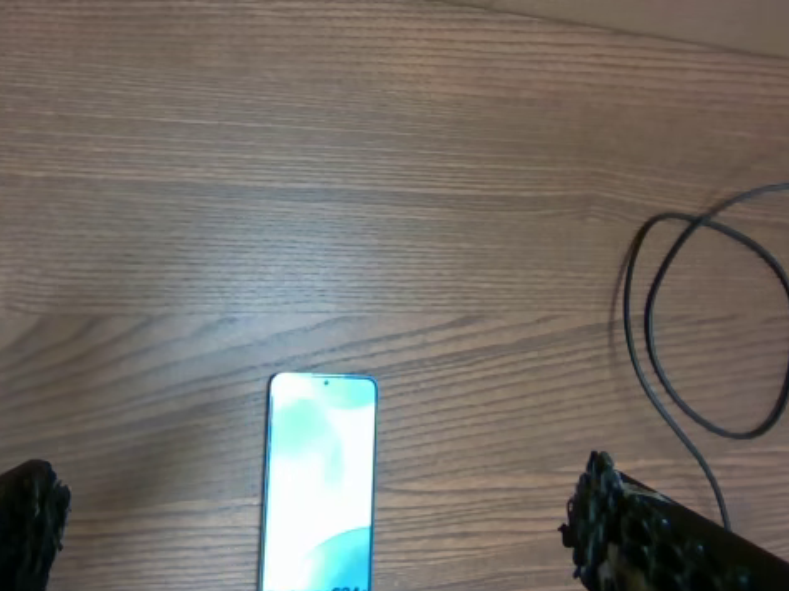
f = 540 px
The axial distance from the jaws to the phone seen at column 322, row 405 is 22.7 cm.
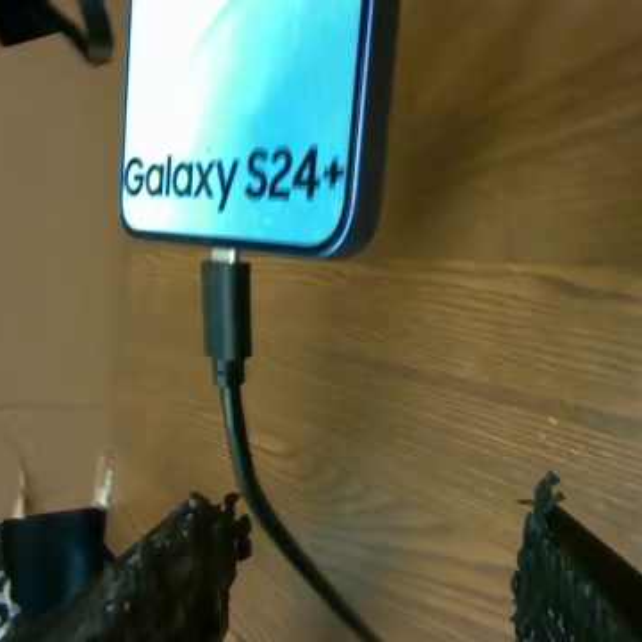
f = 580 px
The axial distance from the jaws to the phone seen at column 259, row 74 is 4.0 cm.
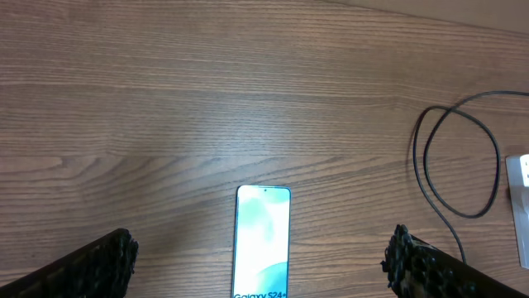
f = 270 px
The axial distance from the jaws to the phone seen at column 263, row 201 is 22.7 cm.
